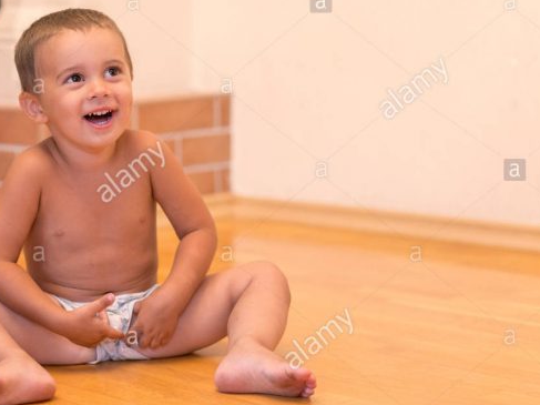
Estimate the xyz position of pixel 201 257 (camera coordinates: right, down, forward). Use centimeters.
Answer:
(-8, 6, 151)

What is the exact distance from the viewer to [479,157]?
2.26 m

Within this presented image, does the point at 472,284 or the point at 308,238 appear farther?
the point at 308,238

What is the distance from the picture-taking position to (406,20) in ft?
7.63

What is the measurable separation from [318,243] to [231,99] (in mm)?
472

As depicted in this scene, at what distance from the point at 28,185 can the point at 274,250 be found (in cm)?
79

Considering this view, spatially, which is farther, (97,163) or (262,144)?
(262,144)

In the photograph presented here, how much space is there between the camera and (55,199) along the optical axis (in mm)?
1501

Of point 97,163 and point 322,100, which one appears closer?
point 97,163

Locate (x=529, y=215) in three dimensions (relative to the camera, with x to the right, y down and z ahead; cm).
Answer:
(43, 2, 221)

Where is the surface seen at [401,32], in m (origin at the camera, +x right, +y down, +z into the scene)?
(0.23, -0.30, 2.33)

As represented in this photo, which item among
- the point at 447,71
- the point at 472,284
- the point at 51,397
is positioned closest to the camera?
the point at 51,397

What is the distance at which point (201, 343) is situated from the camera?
5.02 ft

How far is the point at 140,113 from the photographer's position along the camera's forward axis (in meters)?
2.45

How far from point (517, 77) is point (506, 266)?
0.34 m

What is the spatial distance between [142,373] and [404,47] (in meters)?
1.05

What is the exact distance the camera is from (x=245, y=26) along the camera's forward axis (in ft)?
8.43

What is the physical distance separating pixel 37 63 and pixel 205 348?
394mm

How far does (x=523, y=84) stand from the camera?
86.4 inches

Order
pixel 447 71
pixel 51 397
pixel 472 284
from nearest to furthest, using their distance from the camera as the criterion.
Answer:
pixel 51 397
pixel 472 284
pixel 447 71

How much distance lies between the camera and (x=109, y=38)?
1.47 metres

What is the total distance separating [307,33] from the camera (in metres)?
2.47

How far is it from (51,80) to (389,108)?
1.01m
